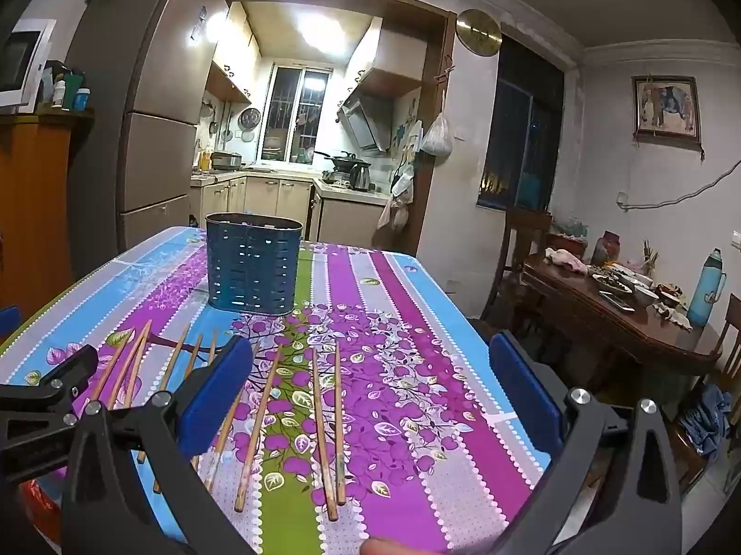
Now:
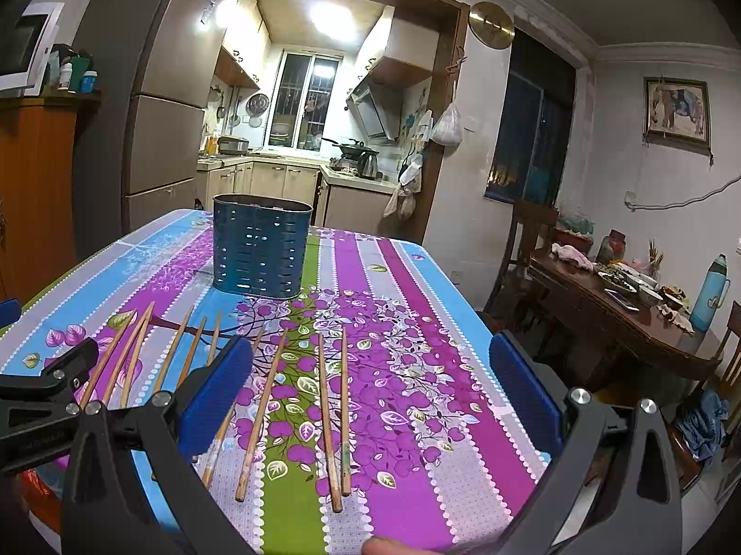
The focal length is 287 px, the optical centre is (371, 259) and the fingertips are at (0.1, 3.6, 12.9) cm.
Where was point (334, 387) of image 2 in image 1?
[328, 400]
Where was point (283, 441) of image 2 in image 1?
[280, 454]
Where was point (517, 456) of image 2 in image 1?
[512, 463]
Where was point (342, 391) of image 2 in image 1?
[336, 404]
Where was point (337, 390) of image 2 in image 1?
[331, 403]
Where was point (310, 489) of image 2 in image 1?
[307, 499]
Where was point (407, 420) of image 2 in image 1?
[400, 430]
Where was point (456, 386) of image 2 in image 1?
[449, 396]
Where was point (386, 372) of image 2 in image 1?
[379, 384]
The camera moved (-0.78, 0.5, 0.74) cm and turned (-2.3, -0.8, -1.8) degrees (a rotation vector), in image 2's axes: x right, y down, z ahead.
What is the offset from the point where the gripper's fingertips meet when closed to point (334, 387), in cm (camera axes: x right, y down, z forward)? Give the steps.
Match in image 1: (328, 400)
Lens distortion: small
Without the rotation = (328, 400) rotated by (2.3, 0.8, 1.8) degrees = (329, 384)
Shift in x = 329 - 334 = -5 px, too small to triangulate
Estimated depth: about 28.8 cm
Right of the camera: about -4.1 cm
Down from the camera: about 14.0 cm
Offset = (right, down, depth) - fingertips = (-4.1, 14.0, 28.8) - (0.1, 3.6, 12.9) = (-4.2, 10.4, 15.9) cm
Would closing now pinch that exact spot? no
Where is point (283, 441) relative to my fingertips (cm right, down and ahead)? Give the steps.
Match in image 1: (280, 454)
Lens distortion: too large to triangulate
Estimated depth: about 20.7 cm
Right of the camera: about -7.8 cm
Down from the camera: about 16.2 cm
Offset = (right, down, depth) - fingertips = (-7.8, 16.2, 20.7) - (0.1, 3.6, 12.9) = (-7.9, 12.6, 7.8) cm
Would closing now pinch that exact spot? no
